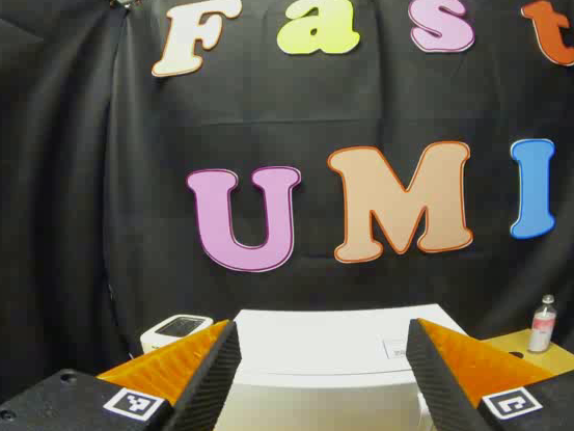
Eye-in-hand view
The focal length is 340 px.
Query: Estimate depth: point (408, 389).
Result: about 14.2 inches
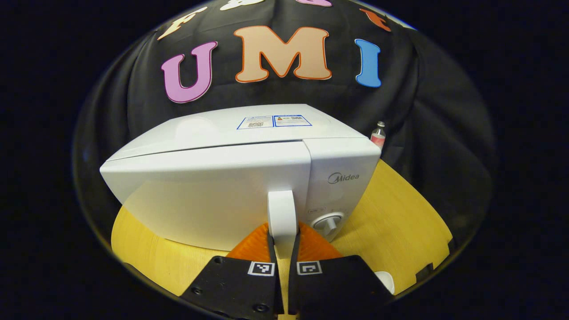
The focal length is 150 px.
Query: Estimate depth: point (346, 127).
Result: about 6.0 inches
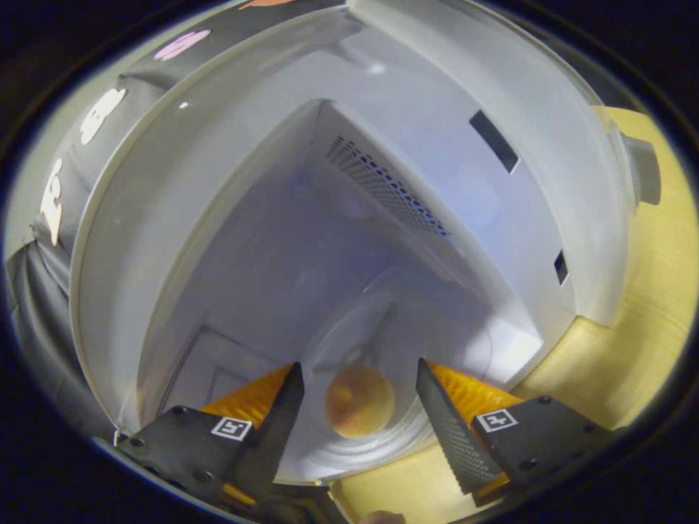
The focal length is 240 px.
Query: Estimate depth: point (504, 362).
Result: about 4.6 inches
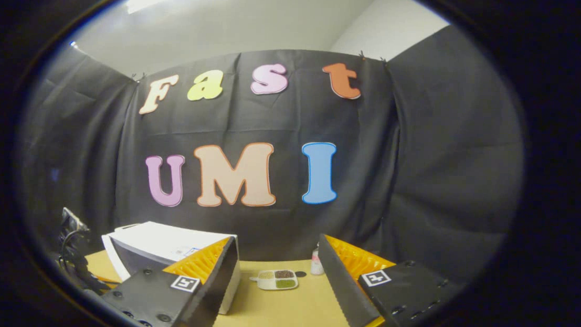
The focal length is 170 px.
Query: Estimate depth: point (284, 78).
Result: about 31.5 inches
